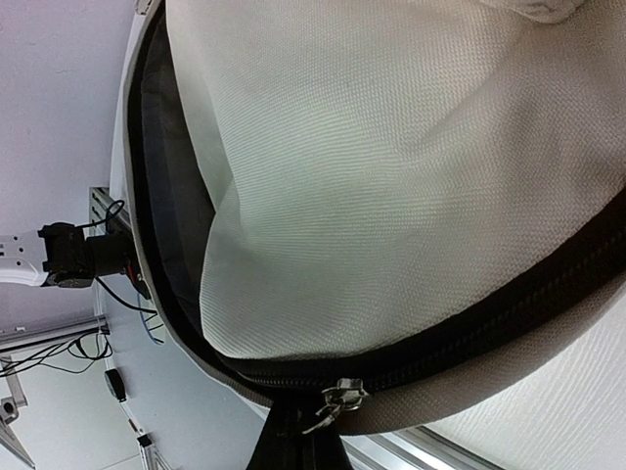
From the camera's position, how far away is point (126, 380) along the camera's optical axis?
0.64 metres

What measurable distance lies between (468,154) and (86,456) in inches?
64.80

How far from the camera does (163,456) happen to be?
1.912 ft

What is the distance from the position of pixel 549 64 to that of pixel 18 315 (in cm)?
83.2

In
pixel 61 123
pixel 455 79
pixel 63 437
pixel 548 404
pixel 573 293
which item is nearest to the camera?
pixel 573 293

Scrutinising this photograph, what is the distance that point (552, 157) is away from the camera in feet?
0.30

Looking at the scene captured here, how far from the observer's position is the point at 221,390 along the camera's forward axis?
359 millimetres

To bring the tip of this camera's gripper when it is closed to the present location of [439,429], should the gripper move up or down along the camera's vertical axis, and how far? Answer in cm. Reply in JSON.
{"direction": "down", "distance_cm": 8.4}

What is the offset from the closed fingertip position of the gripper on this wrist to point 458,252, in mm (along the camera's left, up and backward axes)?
(-48, 46, -10)

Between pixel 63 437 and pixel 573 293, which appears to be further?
pixel 63 437

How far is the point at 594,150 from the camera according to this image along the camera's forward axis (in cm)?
8.1

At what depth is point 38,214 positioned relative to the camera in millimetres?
494

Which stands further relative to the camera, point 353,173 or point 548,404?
point 548,404

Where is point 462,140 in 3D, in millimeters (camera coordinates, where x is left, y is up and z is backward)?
(-55, 33, -107)

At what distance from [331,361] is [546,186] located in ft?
0.30

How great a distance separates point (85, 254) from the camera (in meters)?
0.41

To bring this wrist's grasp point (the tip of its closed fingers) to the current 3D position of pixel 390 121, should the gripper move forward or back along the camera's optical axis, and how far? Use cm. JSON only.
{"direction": "forward", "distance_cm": 2.2}

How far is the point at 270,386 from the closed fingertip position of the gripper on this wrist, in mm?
22

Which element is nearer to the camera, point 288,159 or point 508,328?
point 508,328

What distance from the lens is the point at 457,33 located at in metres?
0.10

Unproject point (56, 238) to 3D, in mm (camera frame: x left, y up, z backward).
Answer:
(339, -4, -371)

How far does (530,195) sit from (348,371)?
0.275 feet

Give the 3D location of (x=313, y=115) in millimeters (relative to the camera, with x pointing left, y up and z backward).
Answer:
(-3, 48, -129)

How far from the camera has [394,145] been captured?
119mm

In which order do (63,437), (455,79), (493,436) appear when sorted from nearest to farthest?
(455,79) → (493,436) → (63,437)

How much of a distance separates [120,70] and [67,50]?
0.380ft

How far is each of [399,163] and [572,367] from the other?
0.510 ft
